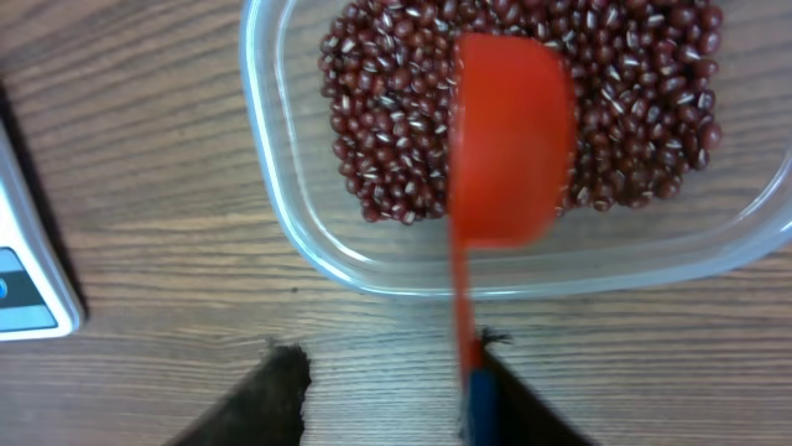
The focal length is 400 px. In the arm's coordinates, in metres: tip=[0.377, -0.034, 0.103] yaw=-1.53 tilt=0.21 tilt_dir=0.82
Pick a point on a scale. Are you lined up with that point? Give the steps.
Scale: at (42, 314)
Where the gripper would land: (427, 231)
Gap right in the image ≈ -0.227 m
Gap up in the image ≈ -0.059 m
Image right, in the arm's axes = (cos(yaw), sin(yaw)) = (cos(-1.53), sin(-1.53)) = (0.041, -0.999)
Image up, in the arm's axes = (-sin(yaw), cos(yaw)) = (0.999, 0.041)
Move = gap right × image right + gap up × image up = -0.227 × (0.041, -0.999) + (-0.059) × (0.999, 0.041) = (-0.068, 0.224) m
Goal = tip + move = (0.377, -0.034) + (-0.068, 0.224) = (0.309, 0.190) m
Distance to move = √((-0.068)² + 0.224²) = 0.234 m
Lined up (within 0.02 m)? 0.234 ≥ 0.02, so no
